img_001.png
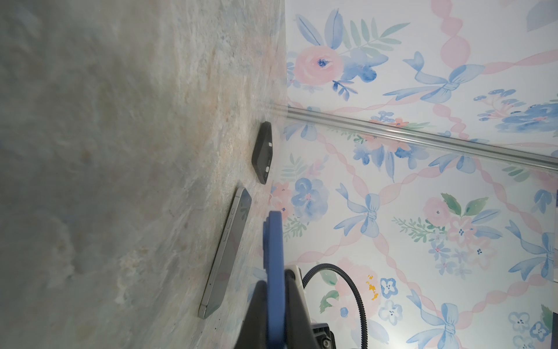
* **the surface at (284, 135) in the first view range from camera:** 74.6cm.
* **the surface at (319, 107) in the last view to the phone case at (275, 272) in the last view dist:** 67.8cm.
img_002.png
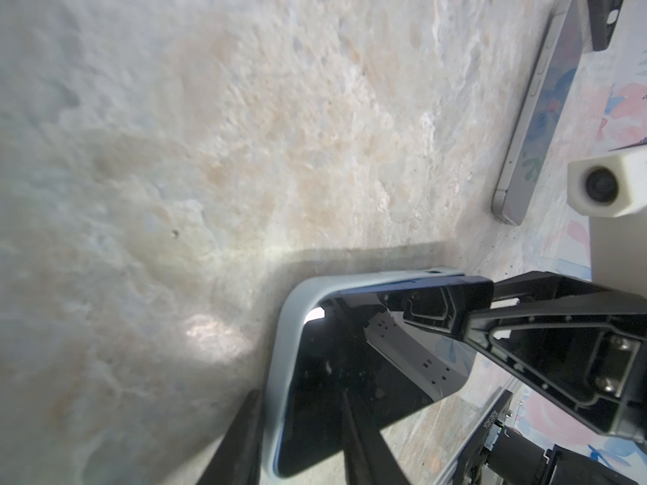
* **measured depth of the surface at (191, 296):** 7.1cm.
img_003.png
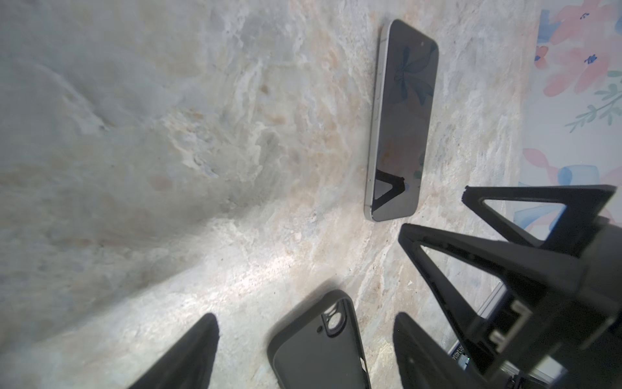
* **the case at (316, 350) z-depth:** 17.7cm.
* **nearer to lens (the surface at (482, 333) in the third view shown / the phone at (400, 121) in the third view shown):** The surface at (482, 333) in the third view shown.
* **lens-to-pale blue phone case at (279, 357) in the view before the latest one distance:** 9.0cm.
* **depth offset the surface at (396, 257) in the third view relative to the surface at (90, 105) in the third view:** 14.1cm.
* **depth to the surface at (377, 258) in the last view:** 20.9cm.
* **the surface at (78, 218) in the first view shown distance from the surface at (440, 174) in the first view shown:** 90.5cm.
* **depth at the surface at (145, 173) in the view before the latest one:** 5.8cm.
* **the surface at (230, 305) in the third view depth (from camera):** 13.3cm.
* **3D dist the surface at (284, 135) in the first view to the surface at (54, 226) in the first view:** 71.2cm.
